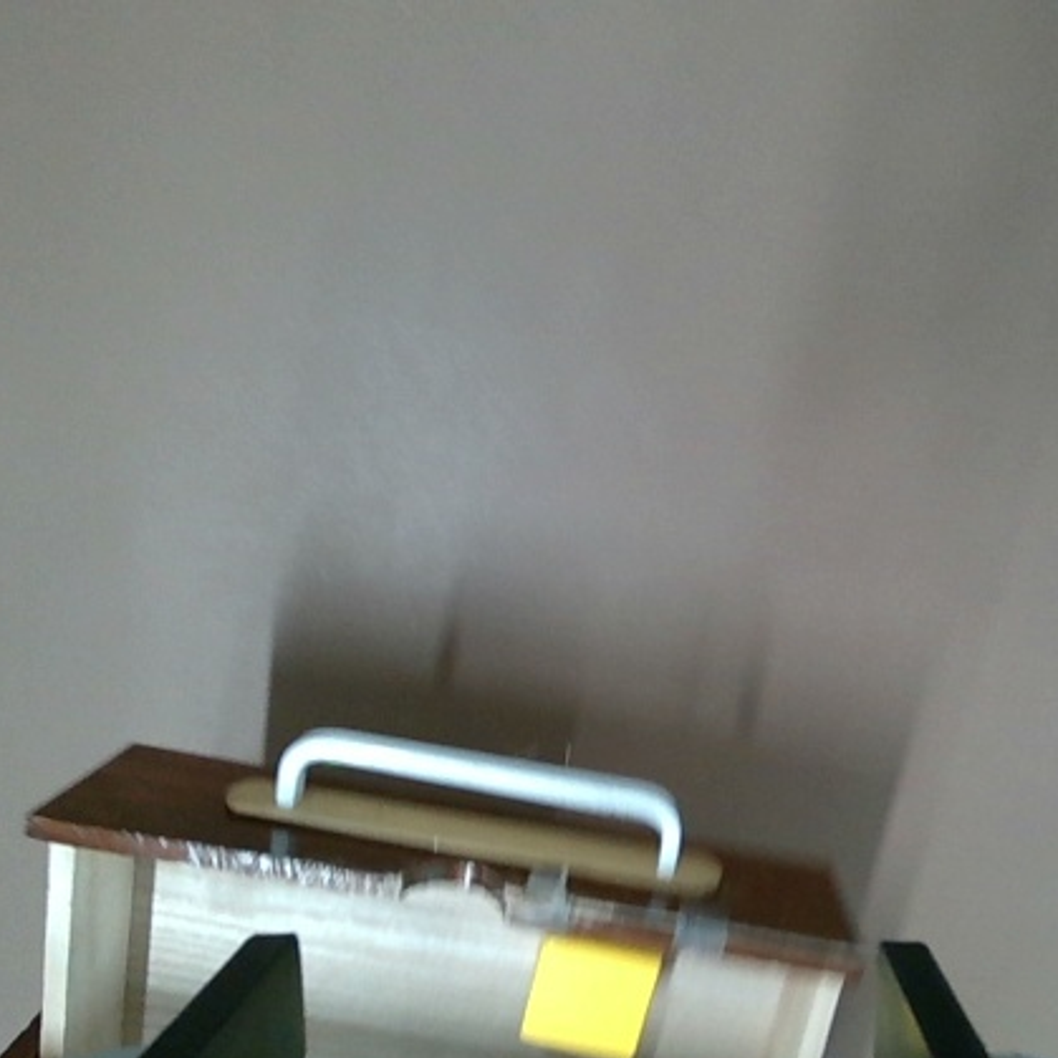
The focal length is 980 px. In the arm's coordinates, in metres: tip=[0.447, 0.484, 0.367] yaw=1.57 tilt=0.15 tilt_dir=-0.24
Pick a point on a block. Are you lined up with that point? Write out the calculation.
Block: at (592, 998)
Where the gripper would land: (659, 543)
Gap right in the picture ≈ -0.026 m
Gap up in the picture ≈ -0.164 m
Picture right, in the arm's axes = (cos(yaw), sin(yaw)) = (cos(1.57), sin(1.57)) = (0.001, 1.000)
Picture up, in the arm's axes = (-sin(yaw), cos(yaw)) = (-1.000, 0.001)
Move = gap right · picture right + gap up · picture up = -0.026 · (0.001, 1.000) + (-0.164) · (-1.000, 0.001) = (0.164, -0.026) m
Target = tip + move = (0.447, 0.484) + (0.164, -0.026) = (0.611, 0.458) m
Length of the move = √(0.164² + (-0.026)²) = 0.166 m
Lined up (within 0.02 m)? 0.166 ≥ 0.02, so no
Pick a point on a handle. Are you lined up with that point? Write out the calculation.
Handle: at (483, 771)
Where the gripper would land: (659, 543)
Gap right in the picture ≈ -0.068 m
Gap up in the picture ≈ -0.066 m
Picture right, in the arm's axes = (cos(yaw), sin(yaw)) = (cos(1.57), sin(1.57)) = (0.001, 1.000)
Picture up, in the arm's axes = (-sin(yaw), cos(yaw)) = (-1.000, 0.001)
Move = gap right · picture right + gap up · picture up = -0.068 · (0.001, 1.000) + (-0.066) · (-1.000, 0.001) = (0.066, -0.068) m
Target = tip + move = (0.447, 0.484) + (0.066, -0.068) = (0.513, 0.416) m
Length of the move = √(0.066² + (-0.068)²) = 0.095 m
Lined up (within 0.02 m)? 0.095 ≥ 0.02, so no
